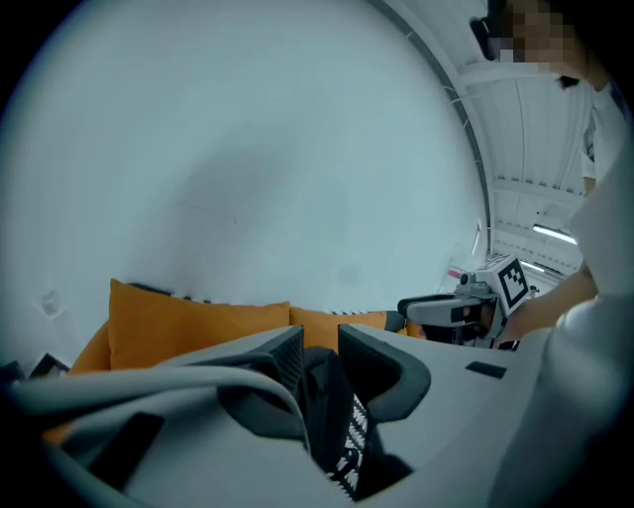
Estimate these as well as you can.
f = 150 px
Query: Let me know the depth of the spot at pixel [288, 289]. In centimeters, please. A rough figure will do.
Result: 54 centimeters
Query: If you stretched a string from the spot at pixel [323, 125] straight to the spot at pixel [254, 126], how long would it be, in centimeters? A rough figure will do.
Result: 25 centimeters
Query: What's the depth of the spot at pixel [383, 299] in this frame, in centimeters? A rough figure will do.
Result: 81 centimeters
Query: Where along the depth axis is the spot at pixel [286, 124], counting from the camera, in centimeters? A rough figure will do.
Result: 40 centimeters
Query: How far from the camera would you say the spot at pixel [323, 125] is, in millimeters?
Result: 449 millimeters
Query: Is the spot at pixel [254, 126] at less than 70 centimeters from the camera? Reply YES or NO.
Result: YES
